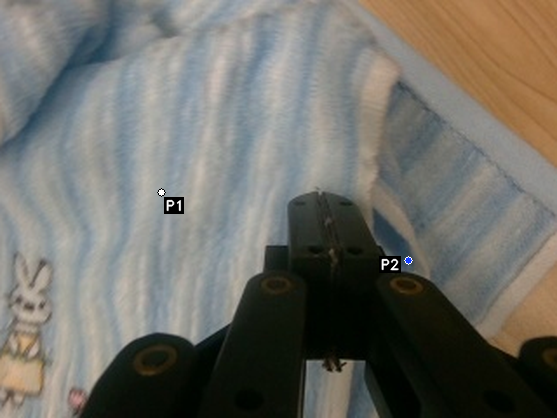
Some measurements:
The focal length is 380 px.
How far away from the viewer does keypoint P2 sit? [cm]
12.7

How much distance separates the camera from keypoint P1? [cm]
13.0

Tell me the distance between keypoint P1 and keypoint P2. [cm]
8.7

